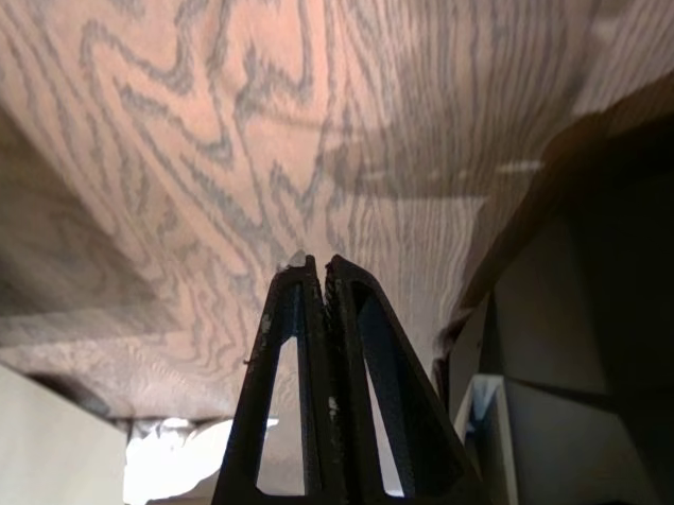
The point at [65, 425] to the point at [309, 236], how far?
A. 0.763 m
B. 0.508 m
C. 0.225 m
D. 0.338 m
C
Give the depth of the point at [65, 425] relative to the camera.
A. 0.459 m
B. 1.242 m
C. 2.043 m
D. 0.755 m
A
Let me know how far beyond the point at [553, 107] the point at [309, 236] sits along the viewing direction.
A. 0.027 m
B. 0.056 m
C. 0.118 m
C
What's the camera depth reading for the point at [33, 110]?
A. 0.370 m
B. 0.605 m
A
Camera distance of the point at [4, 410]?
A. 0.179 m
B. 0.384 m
B
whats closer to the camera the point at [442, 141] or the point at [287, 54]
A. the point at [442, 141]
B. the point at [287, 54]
B
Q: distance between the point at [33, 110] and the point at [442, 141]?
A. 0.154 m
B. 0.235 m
B
